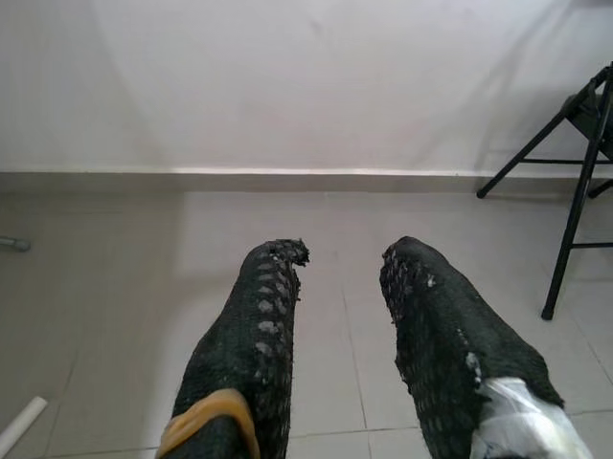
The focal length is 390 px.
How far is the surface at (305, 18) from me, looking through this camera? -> Approximately 0.842 m.
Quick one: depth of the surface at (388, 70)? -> Approximately 0.928 m.
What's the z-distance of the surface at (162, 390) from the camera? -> Approximately 0.810 m.
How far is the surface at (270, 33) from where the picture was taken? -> Approximately 0.858 m.
